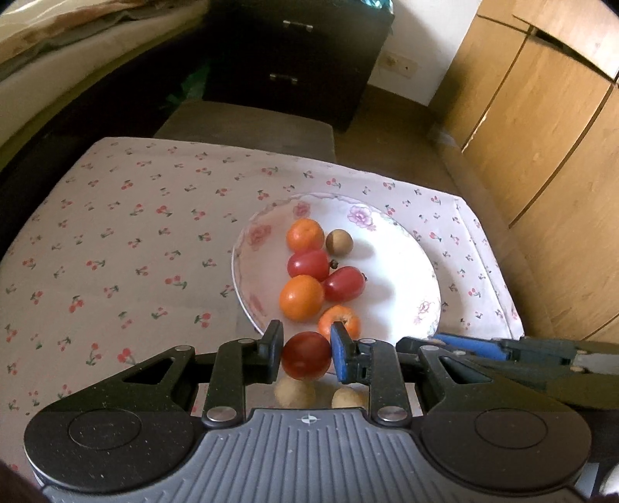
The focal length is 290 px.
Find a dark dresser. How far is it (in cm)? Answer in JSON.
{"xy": [298, 62], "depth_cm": 77.8}
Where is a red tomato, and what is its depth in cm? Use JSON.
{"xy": [306, 355], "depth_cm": 13.7}
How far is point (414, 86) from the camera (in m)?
1.16
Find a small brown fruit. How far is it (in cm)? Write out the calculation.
Location: (339, 242)
Edge pixels: (325, 242), (353, 242)
Span in pixels = 353 − 325 = 28 px
True span ≈ 2.6 cm
Depth = focal length × true span ÷ span in pixels = 290 × 2.6 ÷ 28 = 26.9 cm
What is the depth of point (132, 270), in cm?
21.9
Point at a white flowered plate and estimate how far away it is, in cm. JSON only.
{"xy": [402, 263], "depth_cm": 28.3}
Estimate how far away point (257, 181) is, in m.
0.33
